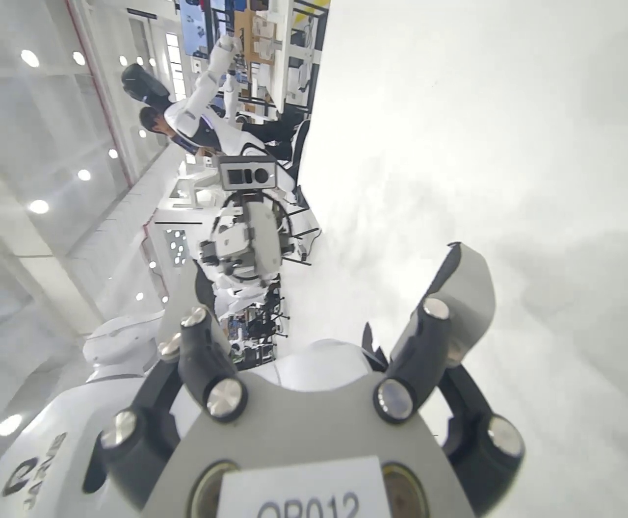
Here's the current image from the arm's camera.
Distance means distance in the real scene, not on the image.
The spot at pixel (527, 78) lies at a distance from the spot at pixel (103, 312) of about 610.3 centimeters.
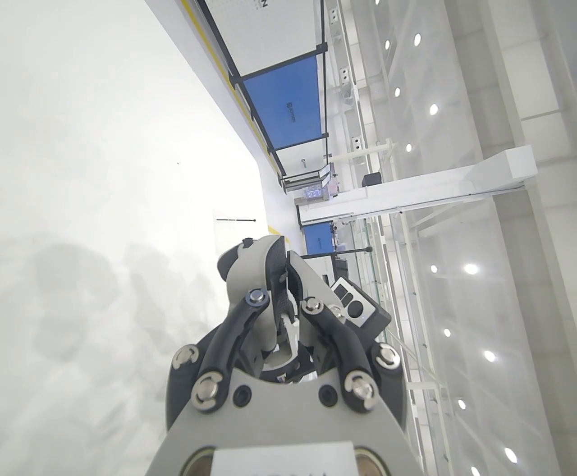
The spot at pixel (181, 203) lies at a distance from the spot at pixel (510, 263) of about 407.1 centimeters.
